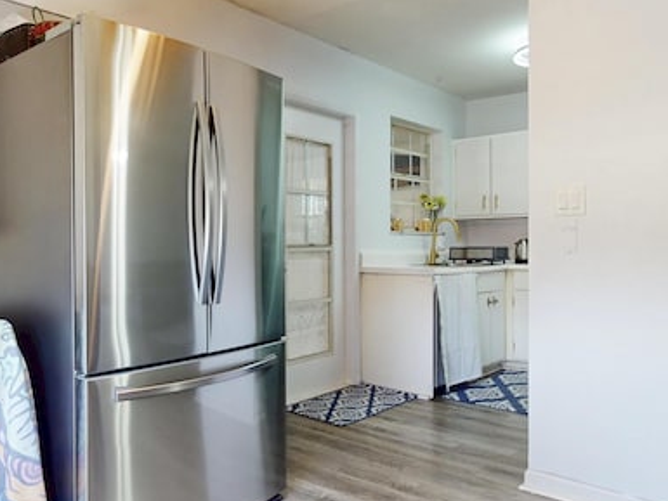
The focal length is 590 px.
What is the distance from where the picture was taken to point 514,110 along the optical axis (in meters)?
5.61

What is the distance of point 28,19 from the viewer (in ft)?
7.64

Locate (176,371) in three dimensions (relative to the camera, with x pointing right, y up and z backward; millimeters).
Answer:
(-540, -413, -1978)

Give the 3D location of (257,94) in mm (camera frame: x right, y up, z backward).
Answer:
(-304, 617, -2295)

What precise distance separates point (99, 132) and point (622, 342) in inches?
80.7

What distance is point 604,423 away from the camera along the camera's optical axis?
2391 millimetres

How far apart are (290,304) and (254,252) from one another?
5.64ft

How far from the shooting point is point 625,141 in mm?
2341

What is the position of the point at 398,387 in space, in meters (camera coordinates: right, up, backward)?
(0.45, -0.97, -4.21)

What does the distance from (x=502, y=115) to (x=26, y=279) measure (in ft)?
15.6

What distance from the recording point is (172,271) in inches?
77.5

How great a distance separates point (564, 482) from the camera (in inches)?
97.7

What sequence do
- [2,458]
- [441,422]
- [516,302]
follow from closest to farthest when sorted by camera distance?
[2,458], [441,422], [516,302]

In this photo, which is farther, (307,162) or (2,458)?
(307,162)

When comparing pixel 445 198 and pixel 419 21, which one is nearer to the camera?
pixel 419 21

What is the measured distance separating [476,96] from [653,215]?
3.59 metres

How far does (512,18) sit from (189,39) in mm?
1973

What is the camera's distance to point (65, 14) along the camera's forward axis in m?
2.48

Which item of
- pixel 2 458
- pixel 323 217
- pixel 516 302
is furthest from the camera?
pixel 516 302

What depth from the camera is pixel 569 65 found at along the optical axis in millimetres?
2451

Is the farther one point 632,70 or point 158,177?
point 632,70

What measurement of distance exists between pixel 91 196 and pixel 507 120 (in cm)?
466

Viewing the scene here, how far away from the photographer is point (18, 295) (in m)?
1.98
